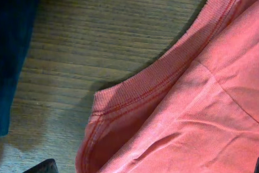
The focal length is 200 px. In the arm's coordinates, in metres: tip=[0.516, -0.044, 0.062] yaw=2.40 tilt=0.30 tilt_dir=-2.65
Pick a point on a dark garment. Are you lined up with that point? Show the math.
Dark garment: pixel (2, 53)
Going straight down, the gripper lands at: (148, 128)
Gap right in the image ≈ -0.088 m
Gap up in the image ≈ 0.053 m
Image right, in the arm's axes = (cos(yaw), sin(yaw)) = (cos(2.40), sin(2.40)) = (-0.737, 0.675)
Image up, in the arm's axes = (-sin(yaw), cos(yaw)) = (-0.675, -0.737)
Move = gap right × image right + gap up × image up = -0.088 × (-0.737, 0.675) + 0.053 × (-0.675, -0.737) = (0.029, -0.098) m
New position = tip + move = (0.516, -0.044) + (0.029, -0.098) = (0.545, -0.142) m
Distance to move = √(0.029² + (-0.098)²) = 0.102 m
Lined up (within 0.02 m)? 0.102 ≥ 0.02, so no
